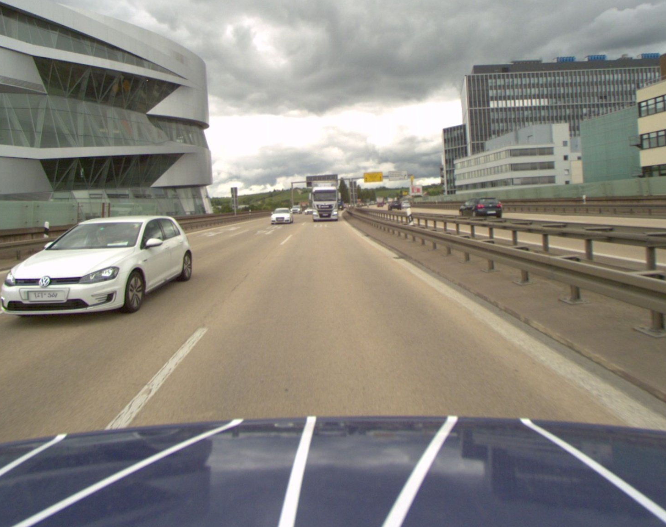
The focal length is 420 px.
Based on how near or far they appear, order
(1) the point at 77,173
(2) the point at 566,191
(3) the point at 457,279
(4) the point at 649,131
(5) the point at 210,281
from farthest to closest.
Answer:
(1) the point at 77,173
(4) the point at 649,131
(2) the point at 566,191
(5) the point at 210,281
(3) the point at 457,279

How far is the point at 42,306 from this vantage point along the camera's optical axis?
214 inches

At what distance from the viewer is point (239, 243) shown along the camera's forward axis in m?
19.3

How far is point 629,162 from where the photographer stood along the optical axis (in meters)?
67.8

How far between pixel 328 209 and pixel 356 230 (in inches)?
562

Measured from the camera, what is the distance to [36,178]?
53689 millimetres

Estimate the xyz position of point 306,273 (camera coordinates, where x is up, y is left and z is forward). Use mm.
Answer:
(-198, 708, 10249)

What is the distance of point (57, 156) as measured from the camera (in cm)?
5500

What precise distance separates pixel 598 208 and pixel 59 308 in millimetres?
29614

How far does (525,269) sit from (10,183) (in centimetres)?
6373

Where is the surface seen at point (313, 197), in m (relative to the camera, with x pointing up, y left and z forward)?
(6.32, 2.09, 39.05)

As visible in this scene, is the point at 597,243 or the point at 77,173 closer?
the point at 597,243

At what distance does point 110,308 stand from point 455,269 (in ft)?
23.3

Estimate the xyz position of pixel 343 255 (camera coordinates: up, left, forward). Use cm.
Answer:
(31, -27, 1367)

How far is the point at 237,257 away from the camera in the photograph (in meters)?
13.8

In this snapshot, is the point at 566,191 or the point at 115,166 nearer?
the point at 566,191

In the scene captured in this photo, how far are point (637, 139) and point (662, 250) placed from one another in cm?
7591

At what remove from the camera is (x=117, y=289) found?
5.83 m

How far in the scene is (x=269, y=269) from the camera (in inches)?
434

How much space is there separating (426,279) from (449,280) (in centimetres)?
66

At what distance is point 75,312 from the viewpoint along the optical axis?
5593mm

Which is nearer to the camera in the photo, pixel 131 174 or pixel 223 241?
pixel 223 241

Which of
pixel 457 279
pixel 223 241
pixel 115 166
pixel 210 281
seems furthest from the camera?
pixel 115 166
